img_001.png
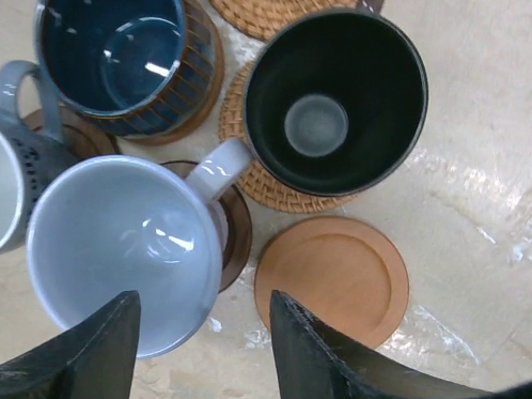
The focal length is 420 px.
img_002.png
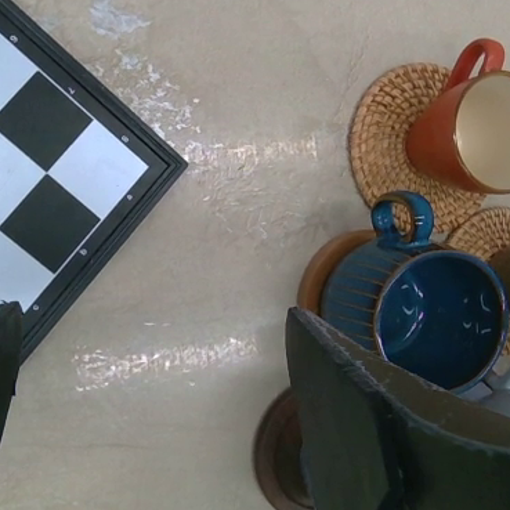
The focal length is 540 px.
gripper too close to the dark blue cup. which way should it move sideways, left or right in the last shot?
left
